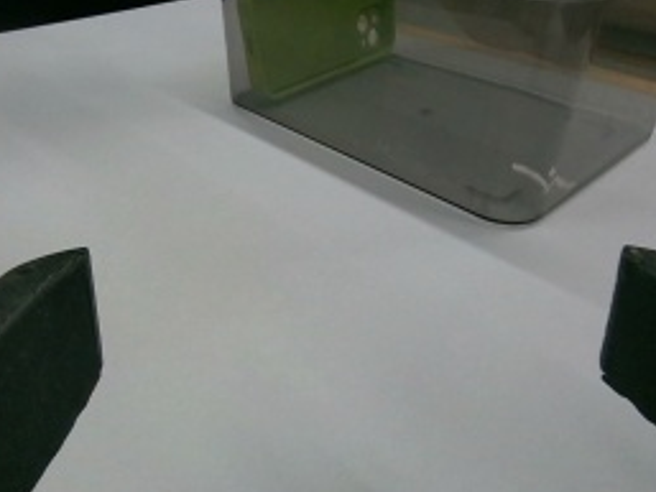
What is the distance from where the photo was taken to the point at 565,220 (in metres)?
0.261

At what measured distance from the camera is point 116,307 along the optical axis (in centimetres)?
20.9

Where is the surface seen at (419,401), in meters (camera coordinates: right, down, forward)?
(0.029, 0.049, 0.176)

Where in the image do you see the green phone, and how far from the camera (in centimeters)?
(312, 19), 28.1 centimeters

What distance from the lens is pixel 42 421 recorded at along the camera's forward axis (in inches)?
2.90

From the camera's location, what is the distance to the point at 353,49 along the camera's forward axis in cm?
27.0

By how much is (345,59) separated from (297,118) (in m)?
0.059

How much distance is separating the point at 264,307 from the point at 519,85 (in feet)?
0.430

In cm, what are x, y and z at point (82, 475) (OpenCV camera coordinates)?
(-6.8, 6.4, 15.3)

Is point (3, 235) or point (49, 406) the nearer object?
point (49, 406)

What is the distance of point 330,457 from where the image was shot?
0.159 meters

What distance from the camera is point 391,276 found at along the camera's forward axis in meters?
0.226

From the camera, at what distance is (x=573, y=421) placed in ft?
0.562

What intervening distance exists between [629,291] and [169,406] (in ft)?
0.439

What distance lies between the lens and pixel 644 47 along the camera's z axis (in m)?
0.254

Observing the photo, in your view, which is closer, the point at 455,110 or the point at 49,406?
the point at 49,406

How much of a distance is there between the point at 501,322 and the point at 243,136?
0.640 feet

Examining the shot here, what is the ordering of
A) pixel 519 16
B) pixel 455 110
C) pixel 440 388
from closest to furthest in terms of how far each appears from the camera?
1. pixel 440 388
2. pixel 519 16
3. pixel 455 110
